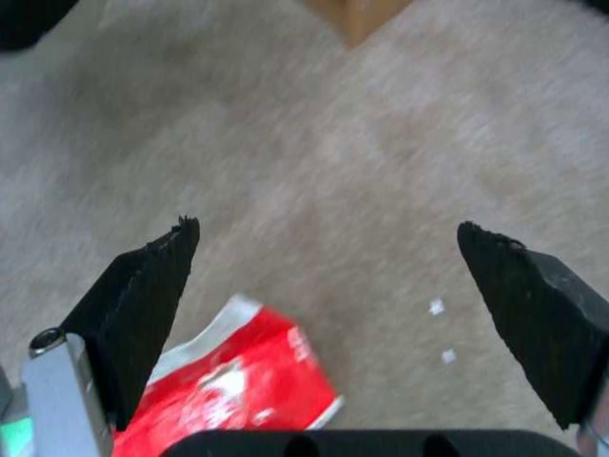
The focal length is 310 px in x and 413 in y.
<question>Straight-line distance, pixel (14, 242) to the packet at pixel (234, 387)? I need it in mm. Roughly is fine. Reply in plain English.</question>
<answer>roughly 269mm</answer>
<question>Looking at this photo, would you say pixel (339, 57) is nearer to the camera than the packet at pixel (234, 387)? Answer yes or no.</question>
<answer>no</answer>
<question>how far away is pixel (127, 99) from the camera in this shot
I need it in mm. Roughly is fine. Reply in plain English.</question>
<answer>394mm.</answer>
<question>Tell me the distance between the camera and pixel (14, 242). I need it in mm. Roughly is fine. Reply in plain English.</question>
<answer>That's 310mm.</answer>
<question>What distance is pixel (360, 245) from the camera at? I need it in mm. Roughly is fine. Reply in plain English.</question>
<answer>The depth is 306mm.</answer>
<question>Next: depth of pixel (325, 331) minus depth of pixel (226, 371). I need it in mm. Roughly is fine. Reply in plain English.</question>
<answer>Pixel (325, 331) is 49mm farther back.</answer>
